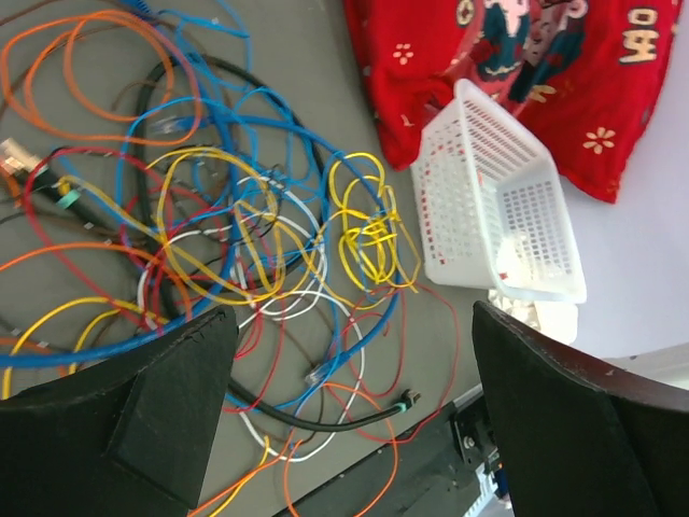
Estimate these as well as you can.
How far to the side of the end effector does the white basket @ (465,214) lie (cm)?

12 cm right.

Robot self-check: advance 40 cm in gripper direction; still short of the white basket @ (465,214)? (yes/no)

No.

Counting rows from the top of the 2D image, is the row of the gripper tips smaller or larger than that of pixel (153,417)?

Smaller.

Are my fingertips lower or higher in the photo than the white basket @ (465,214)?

Lower.

